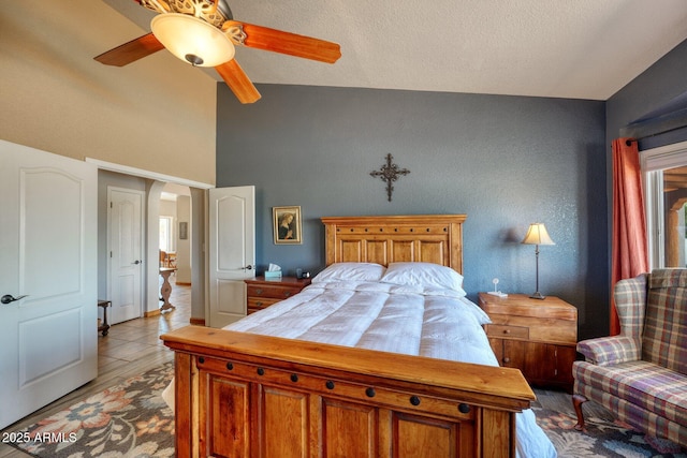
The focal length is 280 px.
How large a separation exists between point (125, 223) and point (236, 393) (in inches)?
175

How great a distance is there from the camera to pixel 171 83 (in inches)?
134

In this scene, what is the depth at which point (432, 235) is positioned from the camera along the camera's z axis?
3111mm

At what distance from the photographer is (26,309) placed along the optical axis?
2.04m

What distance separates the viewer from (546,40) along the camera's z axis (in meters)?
2.15

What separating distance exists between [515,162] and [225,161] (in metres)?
3.75

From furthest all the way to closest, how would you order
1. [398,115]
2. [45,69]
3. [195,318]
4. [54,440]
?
1. [195,318]
2. [398,115]
3. [45,69]
4. [54,440]

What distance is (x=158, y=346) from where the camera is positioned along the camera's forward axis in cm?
336

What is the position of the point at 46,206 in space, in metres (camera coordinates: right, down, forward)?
(-2.30, -0.17, 2.16)

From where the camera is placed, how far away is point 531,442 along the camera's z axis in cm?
95

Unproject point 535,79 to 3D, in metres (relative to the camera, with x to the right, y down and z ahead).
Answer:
(1.85, -1.44, 2.70)

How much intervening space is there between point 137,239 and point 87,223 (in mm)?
2427

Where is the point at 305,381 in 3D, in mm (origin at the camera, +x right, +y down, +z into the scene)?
(-152, 609, 1117)

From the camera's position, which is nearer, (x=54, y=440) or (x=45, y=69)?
(x=54, y=440)

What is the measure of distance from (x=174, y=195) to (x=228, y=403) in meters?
8.85

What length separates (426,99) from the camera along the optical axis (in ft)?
10.8

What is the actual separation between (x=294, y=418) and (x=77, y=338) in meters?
2.44

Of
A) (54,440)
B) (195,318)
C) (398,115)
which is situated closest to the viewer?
(54,440)

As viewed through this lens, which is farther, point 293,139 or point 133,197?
point 133,197

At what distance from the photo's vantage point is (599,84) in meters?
2.60

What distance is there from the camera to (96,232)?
2.57 metres

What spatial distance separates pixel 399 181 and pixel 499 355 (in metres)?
2.03

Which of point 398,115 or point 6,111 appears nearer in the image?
point 6,111
